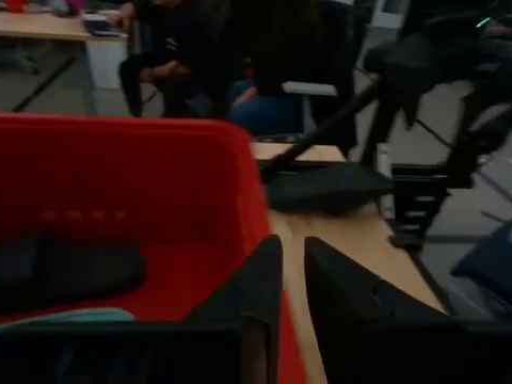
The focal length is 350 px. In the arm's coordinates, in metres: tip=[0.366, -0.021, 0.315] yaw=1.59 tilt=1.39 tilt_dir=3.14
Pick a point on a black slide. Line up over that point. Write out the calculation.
Black slide: at (40, 271)
Spot straight below the gripper: below the image
Error right in the image ≈ -0.251 m
Error up in the image ≈ 0.224 m
Image right, in the arm's axes = (cos(yaw), sin(yaw)) = (cos(1.59), sin(1.59)) = (-0.019, 1.000)
Image up, in the arm's axes = (-sin(yaw), cos(yaw)) = (-1.000, -0.019)
Move = error right · image right + error up · image up = -0.251 · (-0.019, 1.000) + 0.224 · (-1.000, -0.019) = (-0.219, -0.255) m
Target = tip + move = (0.366, -0.021) + (-0.219, -0.255) = (0.147, -0.276) m
Length of the move = √((-0.219)² + (-0.255)²) = 0.336 m
Lined up before moving (within 0.02 m)? 0.336 ≥ 0.02, so no
